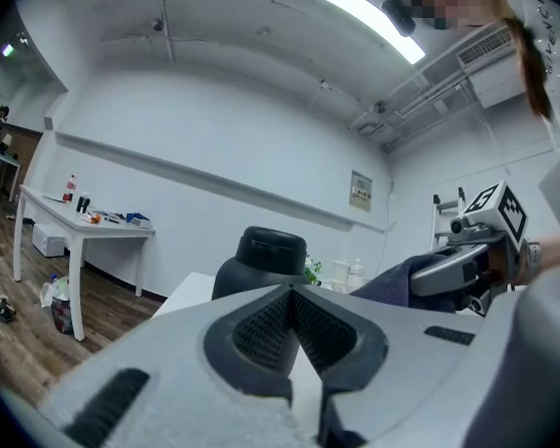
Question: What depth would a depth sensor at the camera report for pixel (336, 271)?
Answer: 2.5 ft

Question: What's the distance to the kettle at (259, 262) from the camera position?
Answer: 0.6 ft

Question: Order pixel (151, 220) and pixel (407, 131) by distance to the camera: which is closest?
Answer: pixel (151, 220)

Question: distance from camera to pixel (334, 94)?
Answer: 5.3 ft

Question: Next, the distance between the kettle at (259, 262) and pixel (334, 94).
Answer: 8.2 ft

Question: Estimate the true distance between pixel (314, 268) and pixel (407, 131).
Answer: 9.8 ft

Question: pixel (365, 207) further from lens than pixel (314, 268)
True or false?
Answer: true

